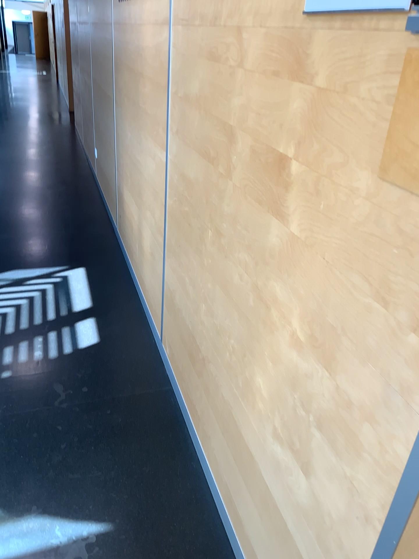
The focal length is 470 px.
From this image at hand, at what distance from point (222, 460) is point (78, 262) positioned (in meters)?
2.17

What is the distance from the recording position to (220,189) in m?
1.42

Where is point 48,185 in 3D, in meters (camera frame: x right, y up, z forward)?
(-1.65, 0.90, 4.79)

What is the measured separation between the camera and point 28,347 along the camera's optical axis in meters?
2.47

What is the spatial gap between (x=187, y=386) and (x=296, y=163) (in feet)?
4.10

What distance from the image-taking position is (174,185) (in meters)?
1.97

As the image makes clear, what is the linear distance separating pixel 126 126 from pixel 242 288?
82.7 inches

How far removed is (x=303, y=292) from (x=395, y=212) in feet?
1.07

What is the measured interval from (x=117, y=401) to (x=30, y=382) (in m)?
0.44

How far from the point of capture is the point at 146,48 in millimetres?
2244

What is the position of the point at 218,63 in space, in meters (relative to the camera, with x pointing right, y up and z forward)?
(0.03, 0.61, 1.37)

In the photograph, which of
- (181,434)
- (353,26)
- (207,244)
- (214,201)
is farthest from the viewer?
(181,434)

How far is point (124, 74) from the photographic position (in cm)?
295

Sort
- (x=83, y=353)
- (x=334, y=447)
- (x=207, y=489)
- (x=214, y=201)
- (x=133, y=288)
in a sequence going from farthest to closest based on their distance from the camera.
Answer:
1. (x=133, y=288)
2. (x=83, y=353)
3. (x=207, y=489)
4. (x=214, y=201)
5. (x=334, y=447)

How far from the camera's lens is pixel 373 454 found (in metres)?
0.79

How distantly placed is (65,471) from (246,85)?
59.9 inches

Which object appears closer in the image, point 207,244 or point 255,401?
point 255,401

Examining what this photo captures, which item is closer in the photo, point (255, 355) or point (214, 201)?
point (255, 355)

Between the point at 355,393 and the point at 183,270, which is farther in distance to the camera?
the point at 183,270

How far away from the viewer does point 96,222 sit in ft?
13.5

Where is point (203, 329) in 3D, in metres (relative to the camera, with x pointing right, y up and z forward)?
(-0.02, -0.21, 1.71)

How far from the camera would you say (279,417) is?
1.14 meters

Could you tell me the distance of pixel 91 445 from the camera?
191 centimetres
